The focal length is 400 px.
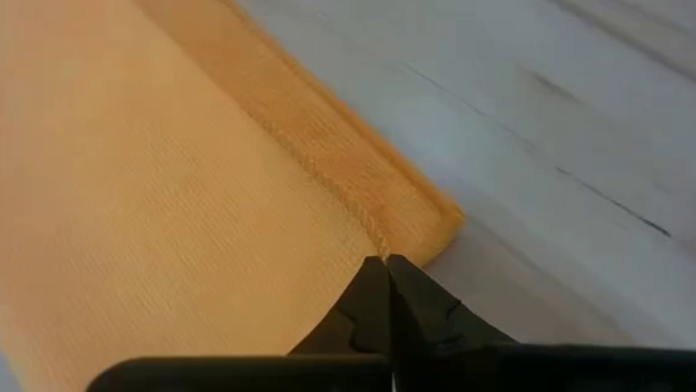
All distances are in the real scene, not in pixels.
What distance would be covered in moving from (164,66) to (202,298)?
0.322ft

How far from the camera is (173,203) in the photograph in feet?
0.509

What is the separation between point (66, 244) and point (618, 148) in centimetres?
20.8

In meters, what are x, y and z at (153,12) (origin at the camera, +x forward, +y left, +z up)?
(0.173, 0.085, 0.080)

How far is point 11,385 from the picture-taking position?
15.9 centimetres

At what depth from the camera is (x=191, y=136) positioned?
15.8 cm

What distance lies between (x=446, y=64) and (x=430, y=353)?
0.351ft

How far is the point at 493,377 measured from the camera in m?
0.045

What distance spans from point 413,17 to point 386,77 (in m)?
0.025

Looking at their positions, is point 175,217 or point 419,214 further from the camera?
point 175,217

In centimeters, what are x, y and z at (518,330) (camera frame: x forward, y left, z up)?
(12.0, -5.2, -4.1)

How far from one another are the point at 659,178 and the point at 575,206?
0.025m

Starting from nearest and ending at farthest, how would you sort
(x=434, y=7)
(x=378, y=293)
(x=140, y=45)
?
(x=378, y=293) < (x=434, y=7) < (x=140, y=45)

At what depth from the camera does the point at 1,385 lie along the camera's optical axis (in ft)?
0.525

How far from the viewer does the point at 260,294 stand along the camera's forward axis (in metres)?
0.141

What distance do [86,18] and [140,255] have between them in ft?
0.377

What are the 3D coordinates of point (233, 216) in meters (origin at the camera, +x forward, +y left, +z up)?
(0.148, 0.043, -0.008)

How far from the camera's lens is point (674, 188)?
117mm

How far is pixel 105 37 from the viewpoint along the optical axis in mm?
176

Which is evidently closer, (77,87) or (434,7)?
(434,7)

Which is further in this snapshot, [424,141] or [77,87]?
[77,87]

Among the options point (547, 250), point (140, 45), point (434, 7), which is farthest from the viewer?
point (140, 45)

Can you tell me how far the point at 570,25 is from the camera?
133mm
